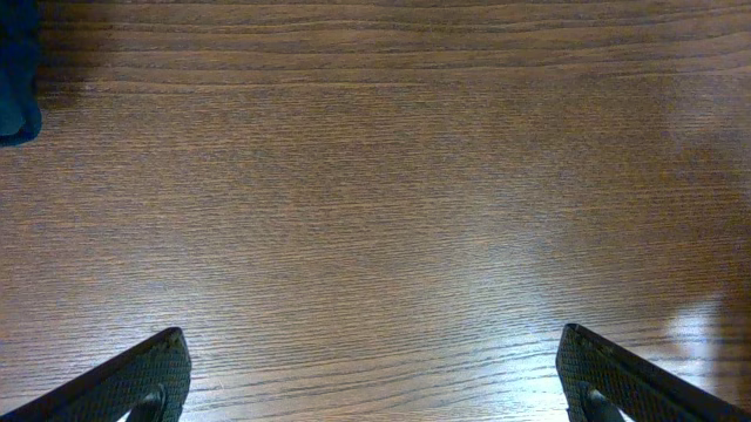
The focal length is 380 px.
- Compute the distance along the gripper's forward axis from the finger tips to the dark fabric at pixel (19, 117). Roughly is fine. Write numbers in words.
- Six centimetres
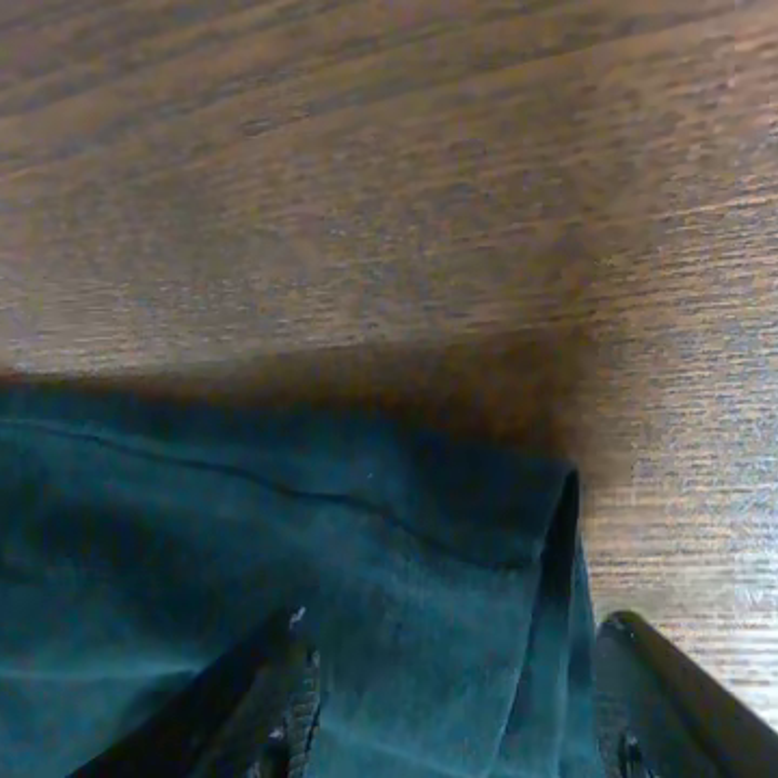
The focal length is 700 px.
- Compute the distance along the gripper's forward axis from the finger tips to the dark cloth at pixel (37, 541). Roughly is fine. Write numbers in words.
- Five centimetres
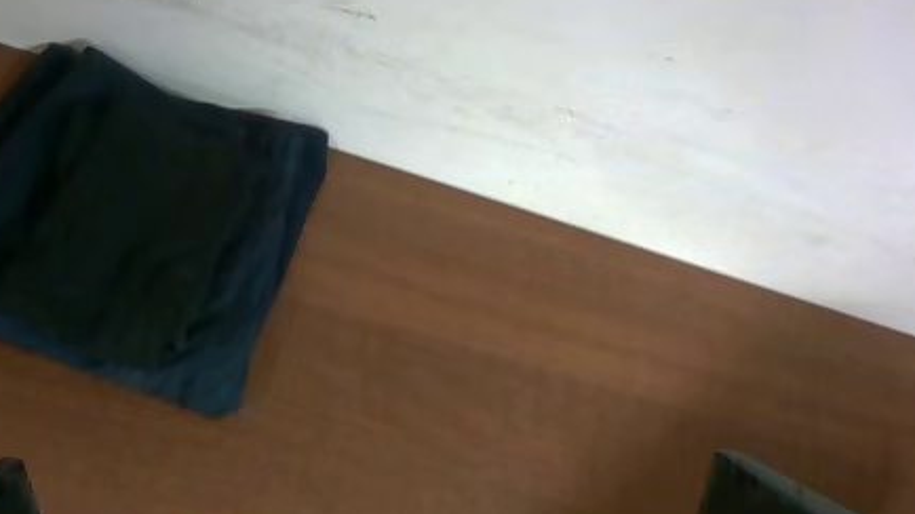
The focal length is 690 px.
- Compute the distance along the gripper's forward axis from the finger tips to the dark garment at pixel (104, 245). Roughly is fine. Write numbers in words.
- Thirty-seven centimetres
